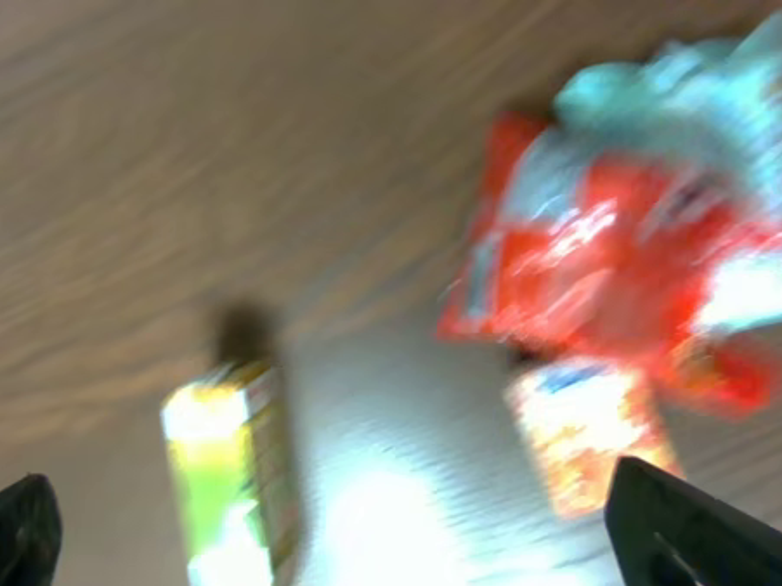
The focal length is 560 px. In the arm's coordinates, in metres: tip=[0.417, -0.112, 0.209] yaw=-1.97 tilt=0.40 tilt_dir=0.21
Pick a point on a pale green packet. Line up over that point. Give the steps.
Pale green packet: pixel (701, 110)
Where the gripper would land: (416, 332)
Error right in the image ~ 0.122 m
Error up in the image ~ 0.107 m
Image right, in the arm's axes = (cos(yaw), sin(yaw)) = (cos(-1.97), sin(-1.97)) = (-0.389, -0.921)
Image up, in the arm's axes = (-sin(yaw), cos(yaw)) = (0.921, -0.389)
Move = error right * image right + error up * image up = 0.122 * (-0.389, -0.921) + 0.107 * (0.921, -0.389) = (0.051, -0.154) m
Target = tip + move = (0.417, -0.112) + (0.051, -0.154) = (0.468, -0.266) m
Distance to move = sqrt(0.051**2 + (-0.154)**2) = 0.162 m
Already lined up (within 0.02 m)? 0.162 >= 0.02, so no
